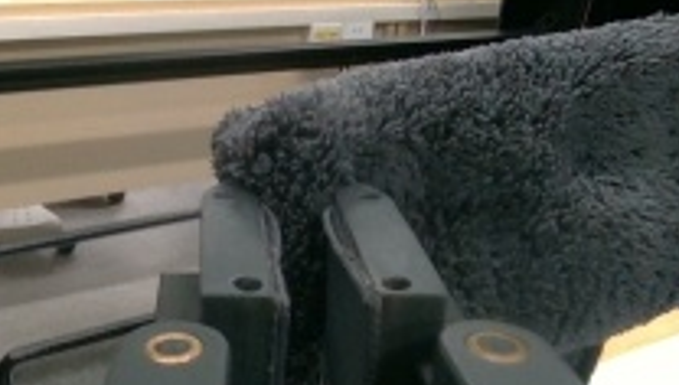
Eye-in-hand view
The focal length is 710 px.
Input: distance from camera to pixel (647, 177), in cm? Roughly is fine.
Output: About 16 cm
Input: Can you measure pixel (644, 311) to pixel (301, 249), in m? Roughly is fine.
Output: About 0.10 m
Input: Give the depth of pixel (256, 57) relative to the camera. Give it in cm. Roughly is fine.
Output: About 117 cm
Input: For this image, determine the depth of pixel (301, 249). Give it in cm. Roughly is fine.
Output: About 10 cm
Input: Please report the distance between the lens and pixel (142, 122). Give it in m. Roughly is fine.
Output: About 1.44 m
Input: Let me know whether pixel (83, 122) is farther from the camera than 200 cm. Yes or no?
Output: No
